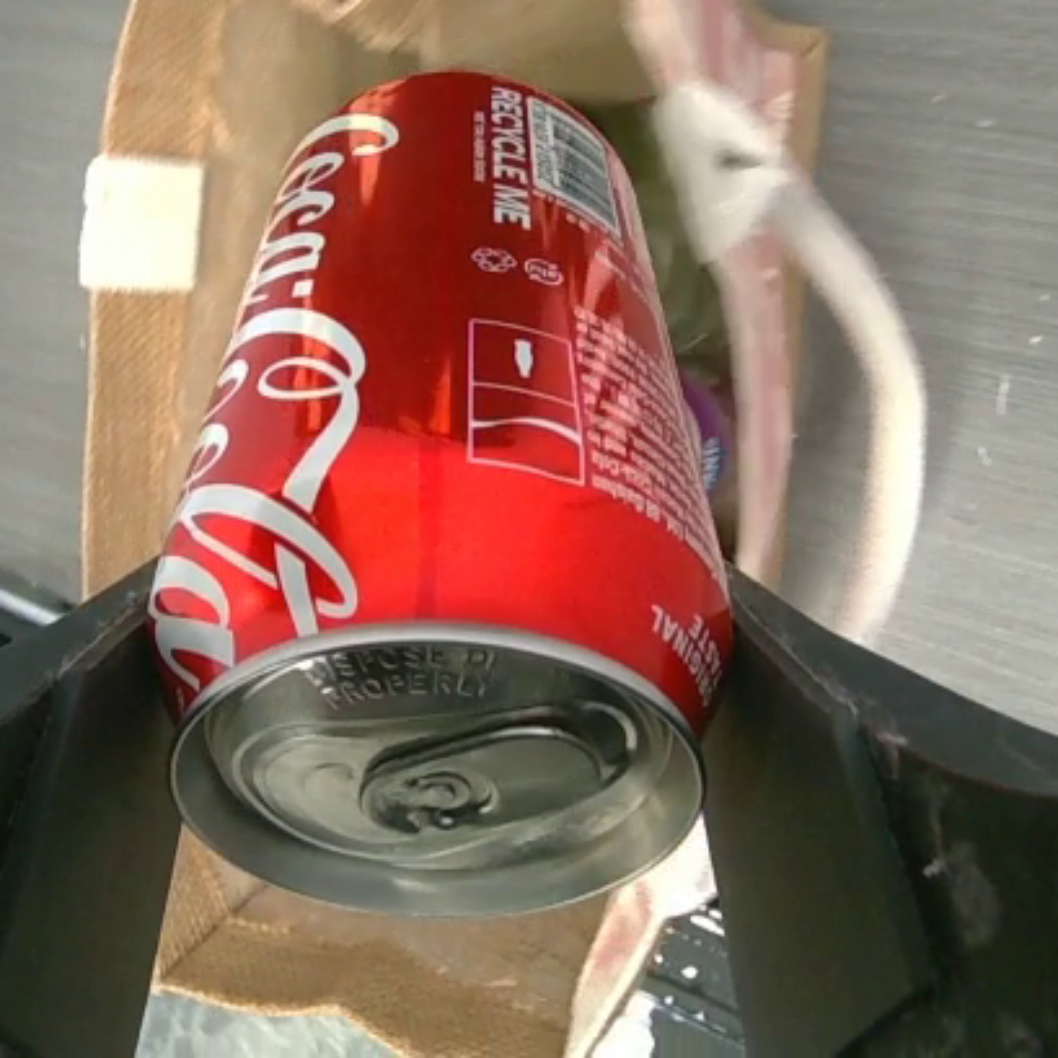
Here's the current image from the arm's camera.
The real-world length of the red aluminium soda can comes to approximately 0.114 metres.
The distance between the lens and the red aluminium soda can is 0.089 metres.
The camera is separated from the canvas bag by 0.300 metres.
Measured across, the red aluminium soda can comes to 0.058 metres.
